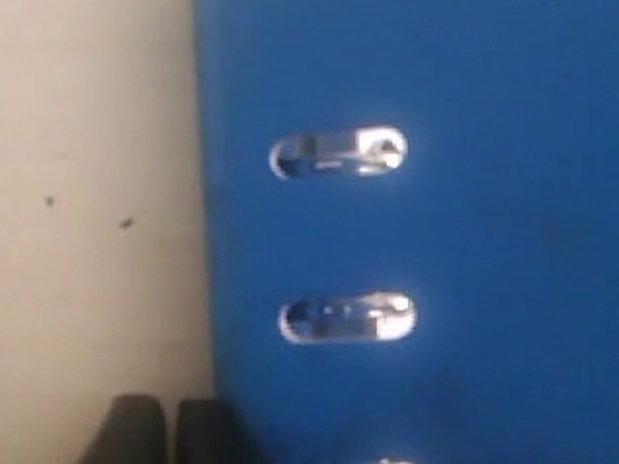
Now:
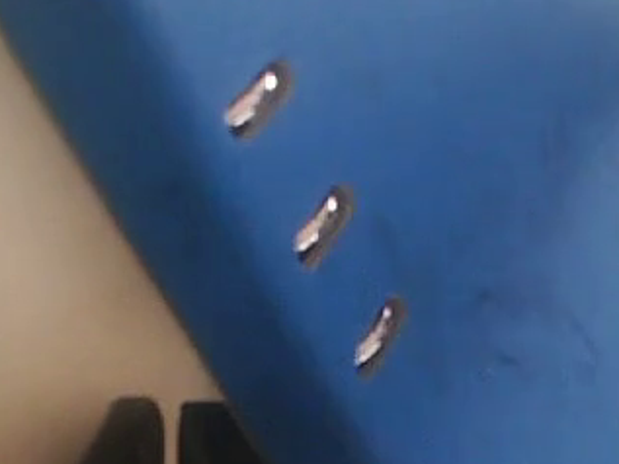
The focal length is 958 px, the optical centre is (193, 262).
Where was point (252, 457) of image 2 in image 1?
on the gripper
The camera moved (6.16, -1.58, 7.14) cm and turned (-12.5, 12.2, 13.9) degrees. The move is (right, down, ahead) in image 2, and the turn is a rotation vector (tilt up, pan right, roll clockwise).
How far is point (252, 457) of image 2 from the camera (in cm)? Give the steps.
Same point in image 1: it moves with the camera, so can't triangulate
Depth ≈ 10.1 cm
